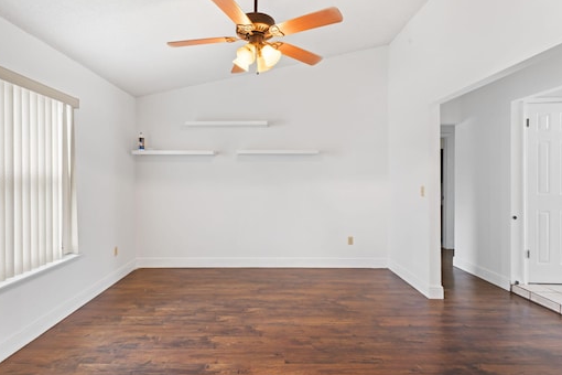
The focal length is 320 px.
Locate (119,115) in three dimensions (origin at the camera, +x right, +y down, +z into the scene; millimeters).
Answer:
(-2045, -915, 4007)

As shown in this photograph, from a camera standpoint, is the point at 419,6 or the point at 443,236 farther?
the point at 443,236

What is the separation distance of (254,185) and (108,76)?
7.41ft

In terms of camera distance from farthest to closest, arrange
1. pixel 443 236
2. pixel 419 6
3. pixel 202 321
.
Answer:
pixel 443 236, pixel 419 6, pixel 202 321

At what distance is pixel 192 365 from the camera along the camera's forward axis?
7.20ft

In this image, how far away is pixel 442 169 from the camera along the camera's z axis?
20.5ft

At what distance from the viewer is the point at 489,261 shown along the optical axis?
407 cm

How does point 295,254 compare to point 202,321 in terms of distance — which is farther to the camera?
point 295,254

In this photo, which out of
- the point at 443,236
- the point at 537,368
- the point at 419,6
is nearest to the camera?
the point at 537,368

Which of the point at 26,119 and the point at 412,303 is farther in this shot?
the point at 412,303

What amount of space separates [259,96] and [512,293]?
3848mm

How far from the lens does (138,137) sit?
4.53m

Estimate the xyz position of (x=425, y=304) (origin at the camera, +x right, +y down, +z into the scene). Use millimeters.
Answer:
(1438, 1166, 3331)

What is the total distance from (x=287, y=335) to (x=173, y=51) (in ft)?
9.54

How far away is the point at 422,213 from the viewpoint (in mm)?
3644

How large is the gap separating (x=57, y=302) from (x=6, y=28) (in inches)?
87.8

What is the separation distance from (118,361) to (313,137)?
3466 millimetres

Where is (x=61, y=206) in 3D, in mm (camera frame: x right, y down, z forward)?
(-1991, 173, 2863)

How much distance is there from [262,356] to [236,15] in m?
2.29

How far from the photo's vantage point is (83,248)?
323 cm

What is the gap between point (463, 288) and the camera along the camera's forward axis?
3807mm

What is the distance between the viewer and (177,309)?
3.14 meters

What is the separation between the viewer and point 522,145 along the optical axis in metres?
3.69
